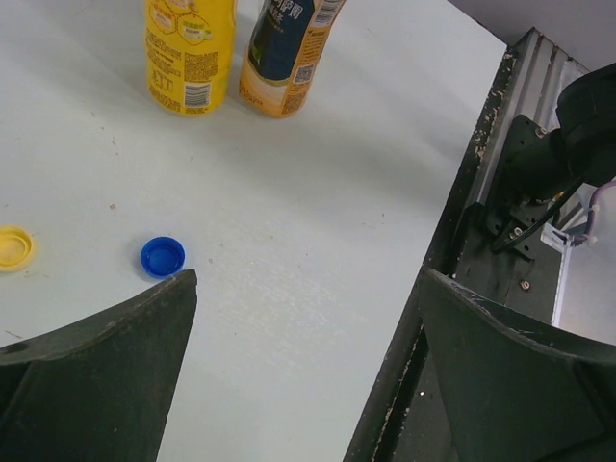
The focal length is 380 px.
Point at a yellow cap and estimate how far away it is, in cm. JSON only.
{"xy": [17, 247], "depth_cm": 25.4}
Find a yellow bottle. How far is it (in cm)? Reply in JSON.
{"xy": [189, 33], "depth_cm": 25.4}
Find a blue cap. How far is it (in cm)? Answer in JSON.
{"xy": [164, 255], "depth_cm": 28.2}
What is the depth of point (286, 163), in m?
0.351
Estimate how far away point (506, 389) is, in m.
0.085
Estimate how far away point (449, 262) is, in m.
0.374
